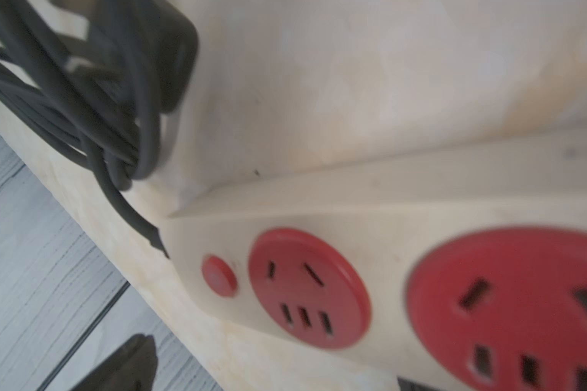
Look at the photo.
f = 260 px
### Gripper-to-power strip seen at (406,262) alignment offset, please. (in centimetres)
right: 2.7 / up: 5.5

